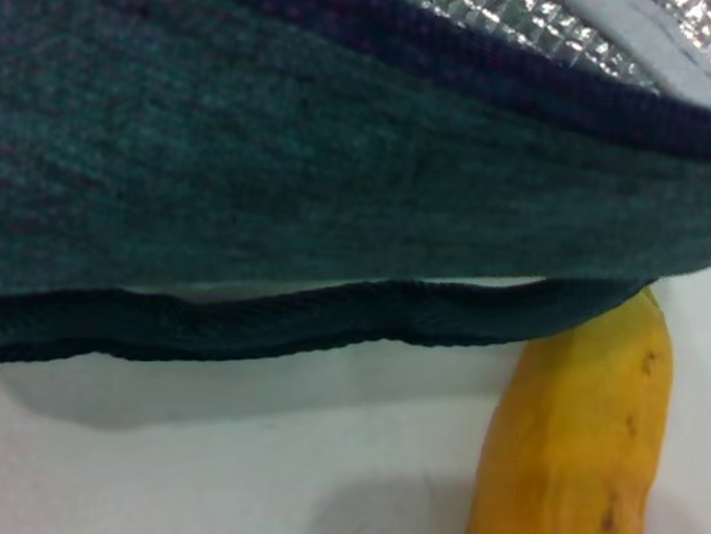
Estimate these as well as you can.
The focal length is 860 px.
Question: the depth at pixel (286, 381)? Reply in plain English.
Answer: The camera is separated from pixel (286, 381) by 20.6 centimetres.

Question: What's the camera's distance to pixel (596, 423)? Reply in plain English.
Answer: Pixel (596, 423) sits 19.5 centimetres from the camera.

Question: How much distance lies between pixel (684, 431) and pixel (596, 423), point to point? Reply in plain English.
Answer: As the crow flies, pixel (684, 431) to pixel (596, 423) is 5.9 centimetres.

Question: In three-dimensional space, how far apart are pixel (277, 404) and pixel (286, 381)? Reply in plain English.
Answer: The Euclidean distance from pixel (277, 404) to pixel (286, 381) measures 0.6 centimetres.

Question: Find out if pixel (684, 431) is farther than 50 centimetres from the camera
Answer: no

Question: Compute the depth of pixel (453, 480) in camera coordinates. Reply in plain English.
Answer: The z-distance from the camera to pixel (453, 480) is 21.1 centimetres.

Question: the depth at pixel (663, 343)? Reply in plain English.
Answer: The depth of pixel (663, 343) is 21.6 centimetres.

